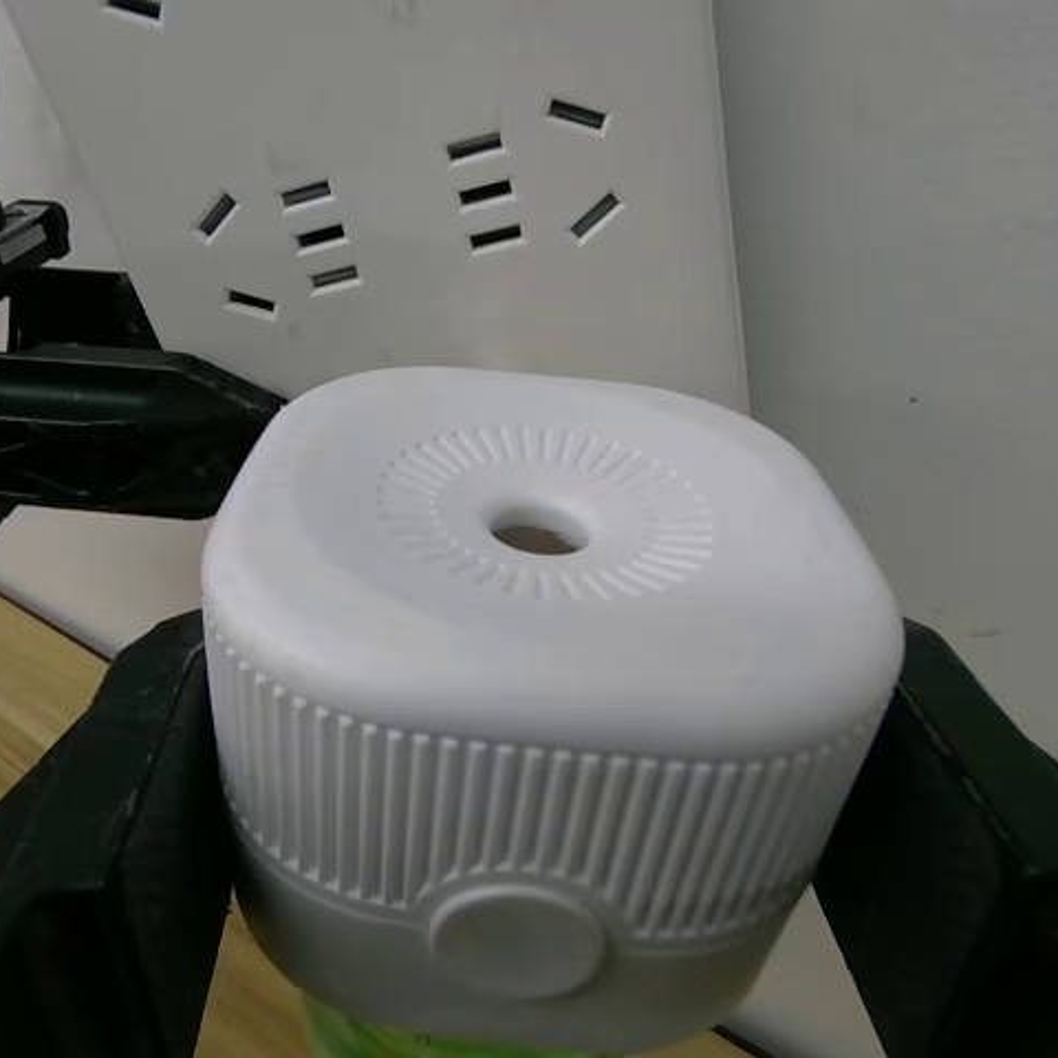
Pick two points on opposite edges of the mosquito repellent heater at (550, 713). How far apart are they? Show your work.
Actual span ≈ 5.2 cm
Opposite edges: (212, 713), (884, 713)
Span in the image = 884 − 212 = 672 px
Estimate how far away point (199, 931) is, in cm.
7.2
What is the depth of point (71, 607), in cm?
44.4
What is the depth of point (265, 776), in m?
0.066
